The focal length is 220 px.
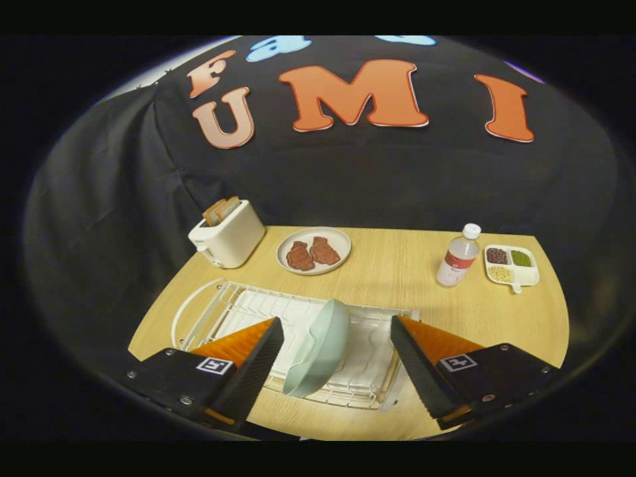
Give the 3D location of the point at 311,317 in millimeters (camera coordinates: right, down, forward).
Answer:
(-14, 185, 420)

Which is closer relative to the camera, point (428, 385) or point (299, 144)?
point (428, 385)

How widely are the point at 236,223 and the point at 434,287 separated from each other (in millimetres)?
545

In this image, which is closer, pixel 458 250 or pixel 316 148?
pixel 458 250

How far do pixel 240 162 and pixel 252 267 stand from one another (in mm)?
423

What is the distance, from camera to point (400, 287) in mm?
450

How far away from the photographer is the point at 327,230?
64.6 centimetres

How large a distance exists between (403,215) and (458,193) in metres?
0.191

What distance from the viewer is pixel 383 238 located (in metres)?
0.600

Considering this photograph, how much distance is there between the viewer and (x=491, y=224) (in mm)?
522

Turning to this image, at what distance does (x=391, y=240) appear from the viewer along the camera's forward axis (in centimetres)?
58.7

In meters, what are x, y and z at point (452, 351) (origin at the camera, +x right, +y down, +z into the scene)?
(0.068, 0.066, 0.081)

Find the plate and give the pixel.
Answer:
(318,350)

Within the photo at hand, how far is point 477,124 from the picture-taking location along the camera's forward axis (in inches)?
13.63

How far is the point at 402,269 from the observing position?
492mm

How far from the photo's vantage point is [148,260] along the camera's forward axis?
85.1cm

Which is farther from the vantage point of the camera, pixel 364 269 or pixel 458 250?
pixel 364 269

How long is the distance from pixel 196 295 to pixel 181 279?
0.444ft
